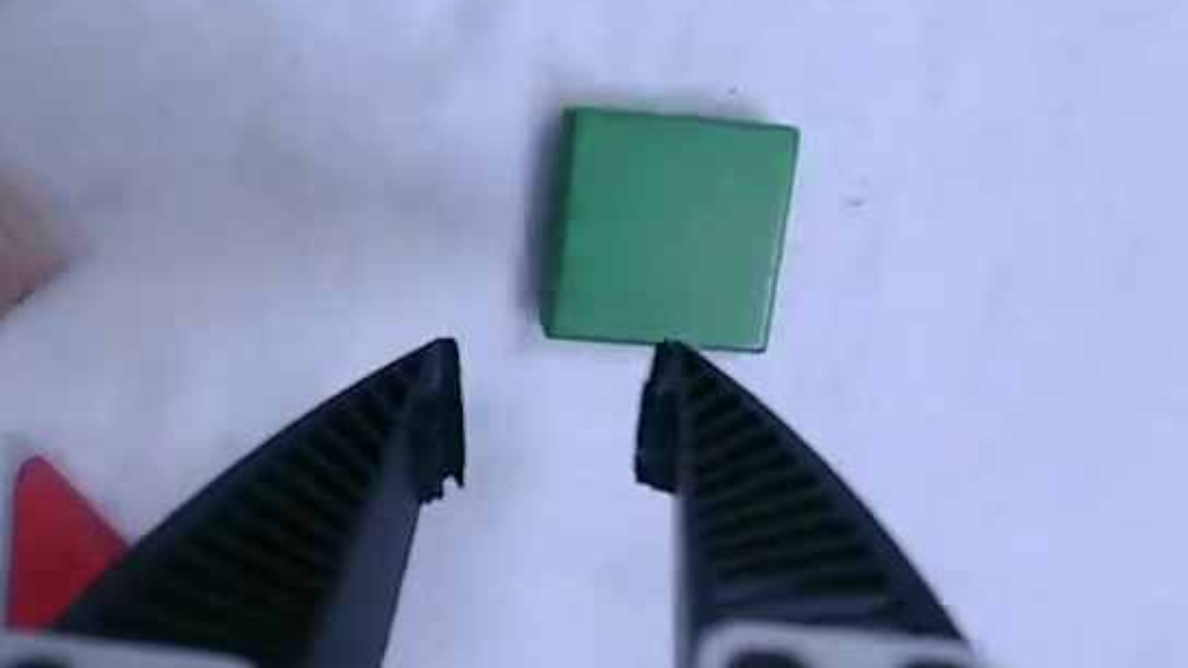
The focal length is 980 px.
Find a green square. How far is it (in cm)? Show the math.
Position in the image: (675, 228)
Opposite edges: (548, 220), (783, 239)
Apparent size = sqrt((783 - 548)**2 + (239 - 220)**2) = 236 px
True size ~ 3.5 cm
Depth = focal length * true size / apparent size = 980 * 3.5 / 236 = 14.5 cm
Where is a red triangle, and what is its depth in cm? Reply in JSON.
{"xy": [55, 544], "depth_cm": 15.2}
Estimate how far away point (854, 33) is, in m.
0.151
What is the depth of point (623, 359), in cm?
15.9
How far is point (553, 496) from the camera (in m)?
0.163
